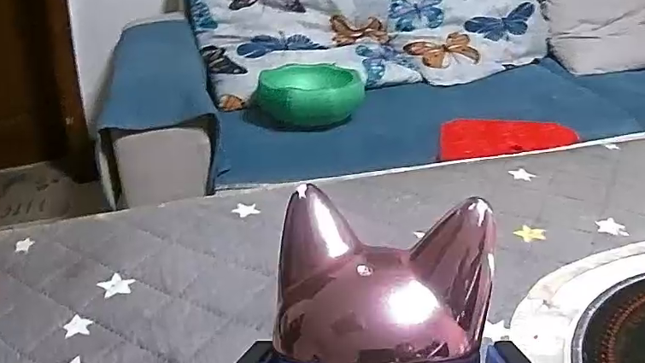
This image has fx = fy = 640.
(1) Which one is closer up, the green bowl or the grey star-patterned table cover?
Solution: grey star-patterned table cover
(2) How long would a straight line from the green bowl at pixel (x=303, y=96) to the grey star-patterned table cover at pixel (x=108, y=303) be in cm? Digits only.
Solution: 105
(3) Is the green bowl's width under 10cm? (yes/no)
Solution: no
